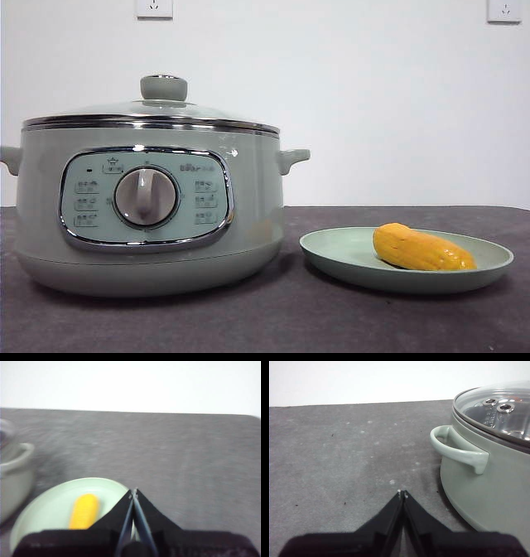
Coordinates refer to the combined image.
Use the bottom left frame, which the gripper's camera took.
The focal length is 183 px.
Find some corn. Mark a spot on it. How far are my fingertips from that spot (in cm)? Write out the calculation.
Where the fingertips would meet: at (133, 493), depth ≈ 13.4 cm
Corn: at (84, 510), depth ≈ 30.3 cm
Forward = object depth - fingertip depth = 30.3 - 13.4 = 16.9 cm
Right of the fingertips ≈ -8.1 cm
Down from the fingertips ≈ 6.1 cm
Total distance = sqrt(forward^2 + right^2 + down^2) = sqrt(16.9^2 + (-8.1)^2 + 6.1^2) = 19.7 cm
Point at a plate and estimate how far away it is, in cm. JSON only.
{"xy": [45, 508], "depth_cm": 34.7}
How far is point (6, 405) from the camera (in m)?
0.889
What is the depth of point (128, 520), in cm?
10.3
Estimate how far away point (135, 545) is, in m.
0.077
